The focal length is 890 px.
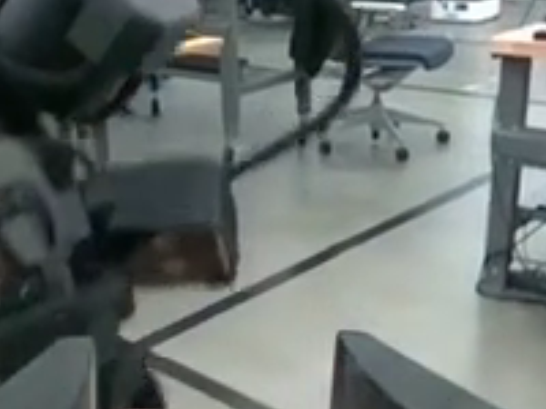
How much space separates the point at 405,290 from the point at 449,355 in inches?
16.45

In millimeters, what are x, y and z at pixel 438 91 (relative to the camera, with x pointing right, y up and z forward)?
(874, 620, 5080)

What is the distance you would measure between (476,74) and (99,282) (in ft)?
15.82

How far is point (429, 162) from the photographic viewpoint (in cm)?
431.0

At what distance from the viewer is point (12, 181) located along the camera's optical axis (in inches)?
10.55

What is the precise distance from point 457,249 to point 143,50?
10.317ft

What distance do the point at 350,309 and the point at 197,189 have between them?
2.60 m

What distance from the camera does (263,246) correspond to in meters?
3.38

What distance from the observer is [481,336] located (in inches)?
108.86

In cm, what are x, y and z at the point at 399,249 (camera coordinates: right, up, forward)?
(44.9, -16.9, 338.6)

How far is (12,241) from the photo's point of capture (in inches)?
10.82

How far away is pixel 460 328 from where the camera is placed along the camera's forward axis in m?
2.80

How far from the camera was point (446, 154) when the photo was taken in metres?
4.43

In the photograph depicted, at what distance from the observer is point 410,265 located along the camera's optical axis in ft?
10.59

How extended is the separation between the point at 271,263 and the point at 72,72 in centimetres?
292.8

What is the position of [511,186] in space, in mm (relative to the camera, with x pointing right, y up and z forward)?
(738, 54, 2968)

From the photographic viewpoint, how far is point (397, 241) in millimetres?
3442

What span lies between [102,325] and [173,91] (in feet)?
16.82
